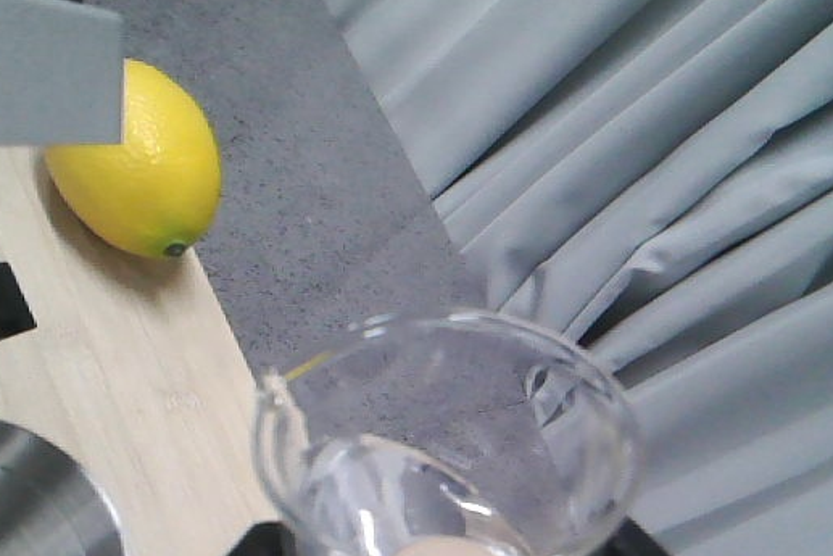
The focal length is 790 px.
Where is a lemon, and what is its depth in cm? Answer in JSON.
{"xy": [144, 192], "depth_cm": 29.8}
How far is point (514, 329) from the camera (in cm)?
11.0
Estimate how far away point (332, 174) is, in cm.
57.7
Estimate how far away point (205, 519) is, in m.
0.305
